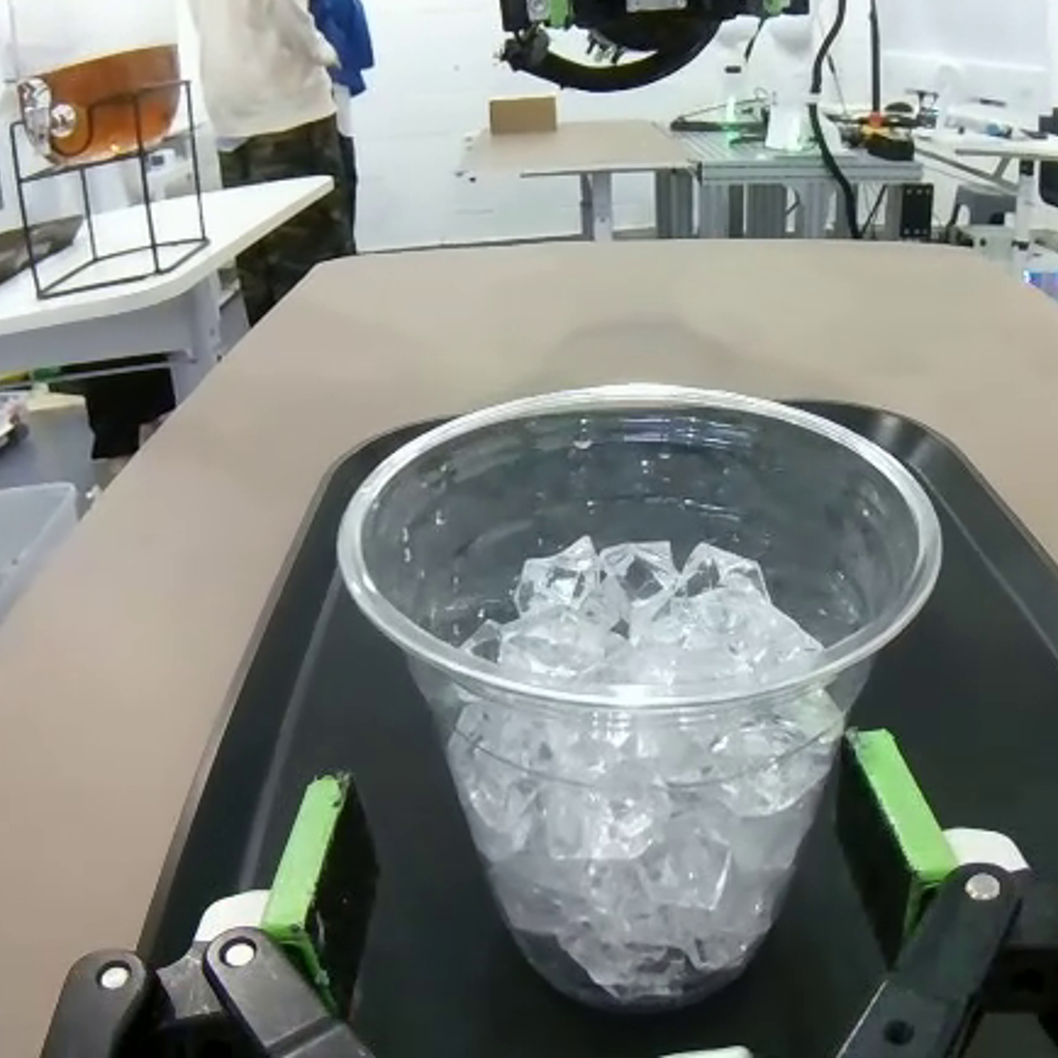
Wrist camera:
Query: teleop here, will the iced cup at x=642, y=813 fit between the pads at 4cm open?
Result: no
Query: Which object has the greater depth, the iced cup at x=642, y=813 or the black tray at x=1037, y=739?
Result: the black tray
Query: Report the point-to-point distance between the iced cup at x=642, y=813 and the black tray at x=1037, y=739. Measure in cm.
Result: 16.3cm
